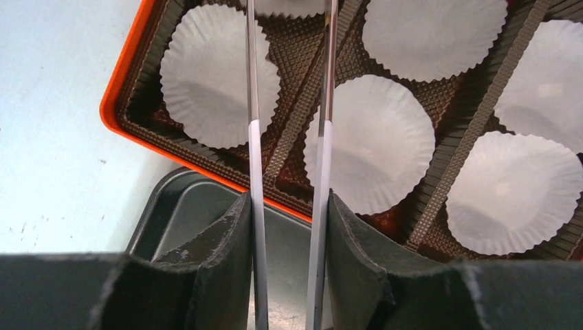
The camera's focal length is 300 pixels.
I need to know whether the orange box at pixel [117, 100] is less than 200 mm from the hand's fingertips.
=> Yes.
